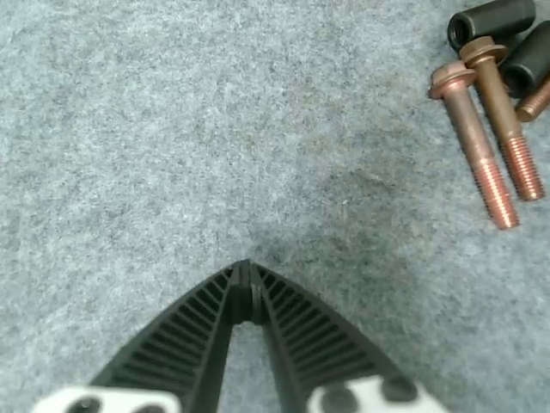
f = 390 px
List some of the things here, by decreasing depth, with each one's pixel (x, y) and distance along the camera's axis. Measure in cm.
- copper bolt: [530, 107]; 17.2 cm
- copper bolt: [481, 54]; 17.1 cm
- copper bolt: [451, 82]; 17.0 cm

